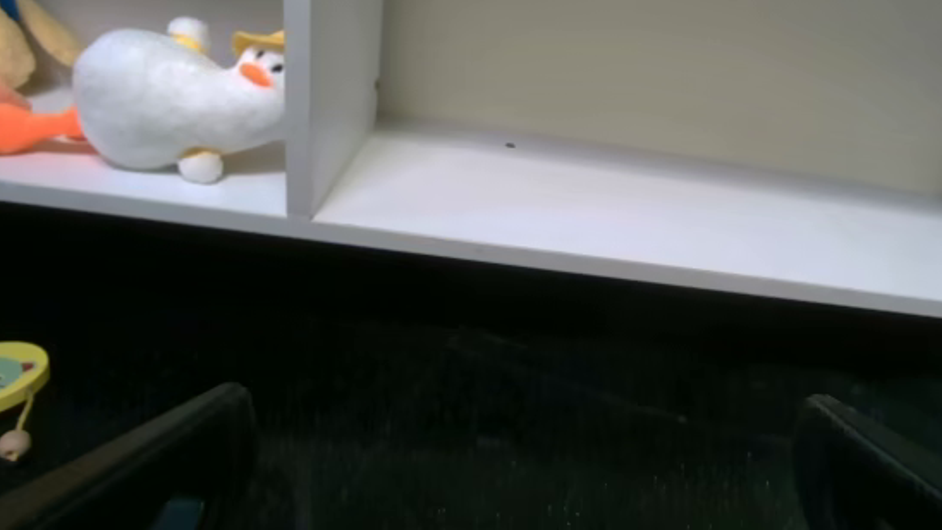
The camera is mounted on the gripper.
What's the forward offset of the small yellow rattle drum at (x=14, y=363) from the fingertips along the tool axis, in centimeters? About 13 centimeters.
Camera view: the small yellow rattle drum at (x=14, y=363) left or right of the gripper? Left.
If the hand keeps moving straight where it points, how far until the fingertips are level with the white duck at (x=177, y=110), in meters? About 0.21 meters.
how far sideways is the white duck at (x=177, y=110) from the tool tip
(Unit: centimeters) 19 centimeters left.
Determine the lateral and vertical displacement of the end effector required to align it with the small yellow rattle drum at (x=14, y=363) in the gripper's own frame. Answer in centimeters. 25 centimeters left and 12 centimeters down.
